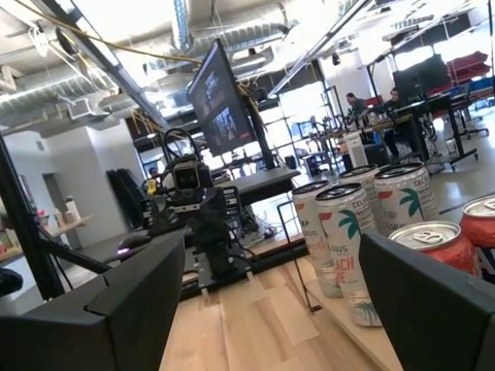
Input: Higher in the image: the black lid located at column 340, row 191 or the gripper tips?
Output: In the image, the black lid located at column 340, row 191 appears higher than the gripper tips.
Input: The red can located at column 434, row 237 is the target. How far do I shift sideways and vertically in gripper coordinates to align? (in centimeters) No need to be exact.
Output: Aligning the claw with the red can located at column 434, row 237 in the gripper's frame takes 13 centimeters right and 7 centimeters down.
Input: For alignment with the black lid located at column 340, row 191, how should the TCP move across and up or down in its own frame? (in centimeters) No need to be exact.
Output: The alignment correction needed for the black lid located at column 340, row 191 in the tool frame is 9 centimeters right and 8 centimeters down.
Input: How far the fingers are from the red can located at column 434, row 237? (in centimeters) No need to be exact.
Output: Around 20 centimeters to the red can located at column 434, row 237.
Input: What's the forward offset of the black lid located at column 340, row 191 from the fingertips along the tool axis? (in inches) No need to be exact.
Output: Estimated 10 inches.
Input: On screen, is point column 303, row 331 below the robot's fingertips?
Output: Yes.
